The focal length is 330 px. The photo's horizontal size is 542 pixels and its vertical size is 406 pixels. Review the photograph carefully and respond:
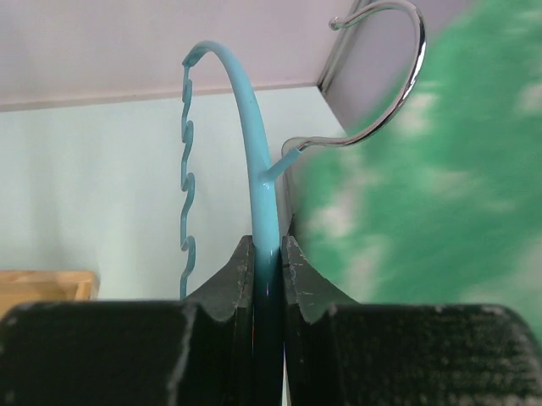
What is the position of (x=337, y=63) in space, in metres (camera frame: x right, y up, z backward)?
(0.156, 0.348, -0.808)

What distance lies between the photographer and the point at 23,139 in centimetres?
56.4

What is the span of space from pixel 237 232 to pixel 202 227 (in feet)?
0.20

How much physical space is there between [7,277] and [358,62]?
2.504 feet

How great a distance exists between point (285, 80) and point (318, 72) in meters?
0.09

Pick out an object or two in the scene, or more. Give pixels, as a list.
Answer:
- hanger (246, 127)

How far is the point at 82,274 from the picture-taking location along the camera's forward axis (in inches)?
17.04

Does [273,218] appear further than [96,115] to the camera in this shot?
No

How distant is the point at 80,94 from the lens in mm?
633

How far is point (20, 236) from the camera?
48.4 centimetres

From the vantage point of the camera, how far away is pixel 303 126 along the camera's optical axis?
761 millimetres

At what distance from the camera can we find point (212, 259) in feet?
1.79

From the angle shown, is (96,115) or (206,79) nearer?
(96,115)

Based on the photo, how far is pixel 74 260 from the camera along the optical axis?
1.597 ft

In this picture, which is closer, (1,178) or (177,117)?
(1,178)

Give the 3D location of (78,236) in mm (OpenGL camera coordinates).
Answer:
(-301, -47, -506)

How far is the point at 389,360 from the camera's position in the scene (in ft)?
0.10

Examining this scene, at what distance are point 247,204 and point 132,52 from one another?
1.153 feet
